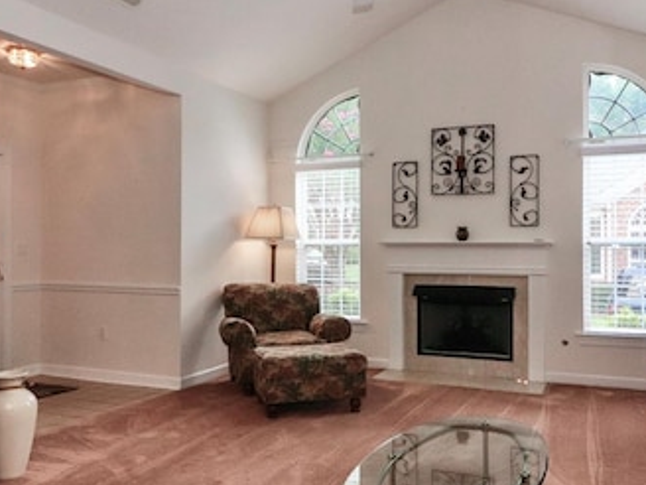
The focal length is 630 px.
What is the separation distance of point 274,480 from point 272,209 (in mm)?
3299

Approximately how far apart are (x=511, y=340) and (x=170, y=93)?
3.77 m

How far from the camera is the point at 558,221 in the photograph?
5699 millimetres

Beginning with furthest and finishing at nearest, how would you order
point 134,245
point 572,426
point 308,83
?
1. point 308,83
2. point 134,245
3. point 572,426

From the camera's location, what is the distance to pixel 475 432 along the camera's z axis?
290 cm

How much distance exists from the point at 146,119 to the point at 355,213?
7.36 feet

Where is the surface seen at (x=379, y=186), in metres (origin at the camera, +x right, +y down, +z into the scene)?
(0.56, -0.56, 6.34)

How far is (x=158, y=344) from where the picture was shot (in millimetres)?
5555

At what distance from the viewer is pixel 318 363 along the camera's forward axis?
4.64m

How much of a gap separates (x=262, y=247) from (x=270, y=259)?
0.16 m

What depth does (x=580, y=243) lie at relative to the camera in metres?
5.63

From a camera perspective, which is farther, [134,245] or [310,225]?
[310,225]

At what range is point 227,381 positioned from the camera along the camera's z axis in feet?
18.9

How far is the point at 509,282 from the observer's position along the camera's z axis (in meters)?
5.84

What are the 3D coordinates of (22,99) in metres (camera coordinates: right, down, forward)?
(-2.81, -1.33, 5.95)

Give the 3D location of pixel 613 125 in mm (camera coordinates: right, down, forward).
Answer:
(2590, -1045, 5626)

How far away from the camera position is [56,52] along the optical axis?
14.1 feet

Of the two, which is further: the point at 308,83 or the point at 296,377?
the point at 308,83

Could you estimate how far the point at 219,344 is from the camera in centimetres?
605

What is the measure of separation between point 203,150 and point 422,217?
2178 mm

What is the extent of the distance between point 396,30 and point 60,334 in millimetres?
4404

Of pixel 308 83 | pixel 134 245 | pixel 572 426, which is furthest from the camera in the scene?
pixel 308 83

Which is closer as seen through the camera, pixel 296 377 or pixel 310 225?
pixel 296 377
